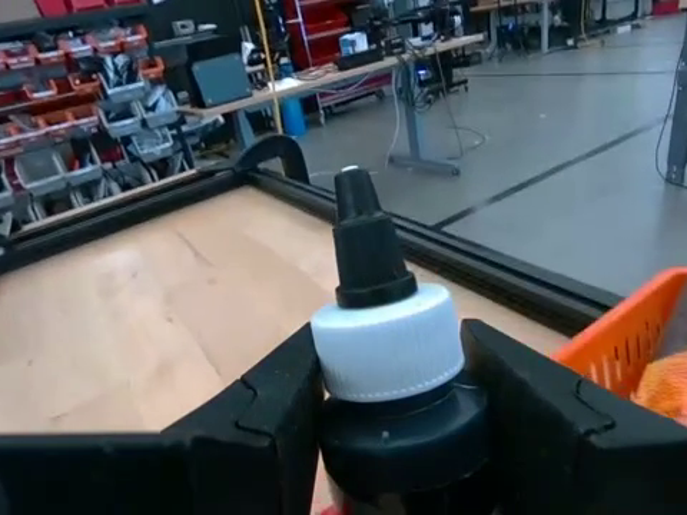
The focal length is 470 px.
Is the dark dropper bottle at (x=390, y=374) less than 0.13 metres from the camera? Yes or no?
yes
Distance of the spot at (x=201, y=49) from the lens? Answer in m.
1.96 metres
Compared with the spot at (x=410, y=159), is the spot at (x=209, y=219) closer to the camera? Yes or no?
yes
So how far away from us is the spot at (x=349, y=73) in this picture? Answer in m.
2.30 metres
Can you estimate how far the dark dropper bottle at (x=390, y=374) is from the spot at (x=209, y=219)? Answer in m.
0.47 metres
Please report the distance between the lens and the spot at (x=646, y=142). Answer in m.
2.74 metres
